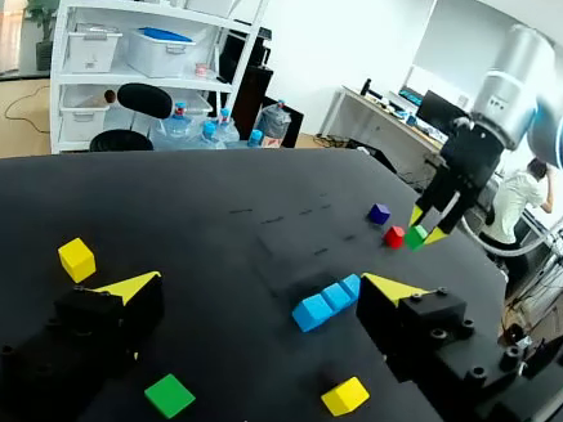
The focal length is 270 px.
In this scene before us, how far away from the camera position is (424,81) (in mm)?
2666

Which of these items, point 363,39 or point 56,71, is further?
point 363,39

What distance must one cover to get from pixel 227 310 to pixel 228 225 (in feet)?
0.45

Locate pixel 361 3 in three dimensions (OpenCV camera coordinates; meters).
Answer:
(0.837, -1.978, 1.980)

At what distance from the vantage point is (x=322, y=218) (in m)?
0.50

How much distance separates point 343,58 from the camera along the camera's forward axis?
2.37 m

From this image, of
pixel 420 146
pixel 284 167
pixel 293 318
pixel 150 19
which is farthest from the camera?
pixel 420 146

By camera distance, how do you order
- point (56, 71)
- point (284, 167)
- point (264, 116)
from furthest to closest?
point (264, 116)
point (56, 71)
point (284, 167)

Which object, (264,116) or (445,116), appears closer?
(264,116)

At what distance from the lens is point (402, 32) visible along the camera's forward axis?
241.5cm

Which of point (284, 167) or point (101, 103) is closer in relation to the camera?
point (284, 167)

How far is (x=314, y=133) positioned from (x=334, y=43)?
1.06m

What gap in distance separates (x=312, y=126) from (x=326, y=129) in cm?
20.5

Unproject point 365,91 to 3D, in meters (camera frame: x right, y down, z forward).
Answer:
(0.911, -1.232, 2.575)

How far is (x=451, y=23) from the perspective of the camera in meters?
2.12

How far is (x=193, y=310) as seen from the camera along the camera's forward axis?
266 millimetres

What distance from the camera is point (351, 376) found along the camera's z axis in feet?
0.88

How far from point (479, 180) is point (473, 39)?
3.16 metres

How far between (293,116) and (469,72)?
2156 mm

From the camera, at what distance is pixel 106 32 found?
89.8 cm

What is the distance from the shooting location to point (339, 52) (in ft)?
7.52

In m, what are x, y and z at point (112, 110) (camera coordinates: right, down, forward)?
(-0.954, -0.552, 1.238)

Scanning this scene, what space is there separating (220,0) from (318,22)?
4.017 ft
